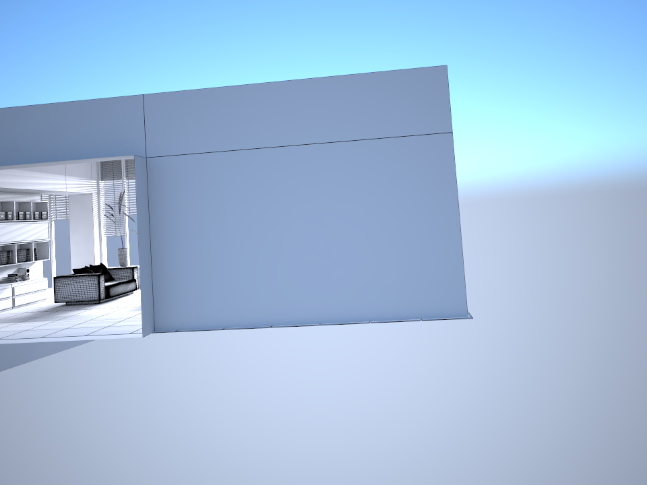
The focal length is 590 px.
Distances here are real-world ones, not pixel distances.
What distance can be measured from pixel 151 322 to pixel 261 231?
1800 millimetres

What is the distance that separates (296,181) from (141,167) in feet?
6.50

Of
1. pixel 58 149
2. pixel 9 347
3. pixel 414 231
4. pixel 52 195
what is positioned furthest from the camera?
pixel 9 347

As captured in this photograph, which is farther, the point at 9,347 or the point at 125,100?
the point at 9,347

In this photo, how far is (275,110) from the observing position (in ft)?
24.2

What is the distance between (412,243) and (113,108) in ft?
13.9

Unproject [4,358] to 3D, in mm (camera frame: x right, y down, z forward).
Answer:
(-9772, 3517, 18628)

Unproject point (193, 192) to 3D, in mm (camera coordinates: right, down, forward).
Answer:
(-1665, -630, 7551)

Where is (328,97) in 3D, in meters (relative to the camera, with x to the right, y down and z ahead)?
(0.06, -1.81, 7.28)

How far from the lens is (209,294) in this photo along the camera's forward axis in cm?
759

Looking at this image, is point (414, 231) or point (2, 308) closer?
point (414, 231)

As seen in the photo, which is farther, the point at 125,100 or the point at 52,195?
the point at 52,195

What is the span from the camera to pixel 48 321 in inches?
362

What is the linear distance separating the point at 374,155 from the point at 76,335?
4467 mm

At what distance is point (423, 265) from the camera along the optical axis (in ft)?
23.8

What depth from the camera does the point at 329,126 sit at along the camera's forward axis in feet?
23.9

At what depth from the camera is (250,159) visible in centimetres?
744

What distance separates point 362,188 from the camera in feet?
23.9

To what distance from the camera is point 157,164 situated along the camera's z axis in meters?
7.59

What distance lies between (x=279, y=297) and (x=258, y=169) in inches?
63.7

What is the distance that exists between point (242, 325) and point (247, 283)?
51 centimetres

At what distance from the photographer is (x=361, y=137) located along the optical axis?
7262 mm

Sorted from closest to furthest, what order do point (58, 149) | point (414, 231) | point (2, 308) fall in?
point (414, 231) < point (58, 149) < point (2, 308)
